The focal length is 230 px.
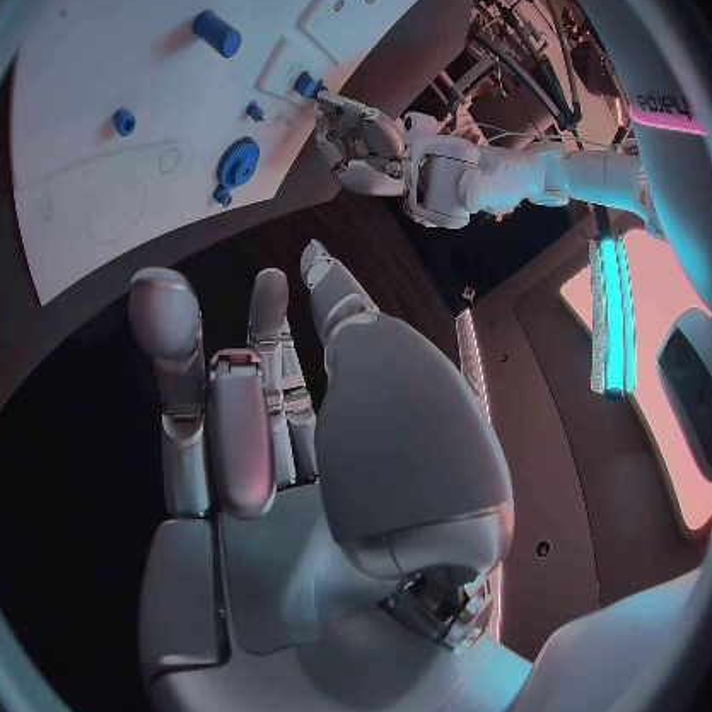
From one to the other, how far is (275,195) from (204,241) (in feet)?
0.550

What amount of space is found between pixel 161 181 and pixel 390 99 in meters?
0.513

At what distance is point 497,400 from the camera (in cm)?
173.1

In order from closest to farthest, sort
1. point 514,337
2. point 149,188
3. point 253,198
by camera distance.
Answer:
point 149,188
point 253,198
point 514,337

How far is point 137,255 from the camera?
0.180 metres

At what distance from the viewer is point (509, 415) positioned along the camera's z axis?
1561mm

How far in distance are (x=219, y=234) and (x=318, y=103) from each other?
0.764 ft

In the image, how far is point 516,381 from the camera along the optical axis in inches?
65.87

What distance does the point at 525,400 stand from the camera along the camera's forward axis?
1.519 meters

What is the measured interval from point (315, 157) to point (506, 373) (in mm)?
2034

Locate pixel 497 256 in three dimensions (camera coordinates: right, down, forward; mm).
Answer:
(1754, -949, 2448)

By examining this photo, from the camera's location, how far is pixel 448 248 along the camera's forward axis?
261.1cm

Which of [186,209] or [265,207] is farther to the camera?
[265,207]

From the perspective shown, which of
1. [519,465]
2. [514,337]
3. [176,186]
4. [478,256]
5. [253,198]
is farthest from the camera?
[478,256]

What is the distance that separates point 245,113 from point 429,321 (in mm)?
2217

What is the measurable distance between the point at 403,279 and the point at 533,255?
1.804 metres

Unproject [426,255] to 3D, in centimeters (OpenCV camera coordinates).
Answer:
(88.9, -100.1, 272.4)

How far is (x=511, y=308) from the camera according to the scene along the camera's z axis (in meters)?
2.178

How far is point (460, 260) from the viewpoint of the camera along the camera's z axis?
8.608ft

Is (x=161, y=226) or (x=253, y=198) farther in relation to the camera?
(x=253, y=198)

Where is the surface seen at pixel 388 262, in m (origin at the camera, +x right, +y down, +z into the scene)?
(0.293, -0.662, 1.967)

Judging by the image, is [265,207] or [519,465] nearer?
[265,207]

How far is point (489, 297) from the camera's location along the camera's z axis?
2587 millimetres
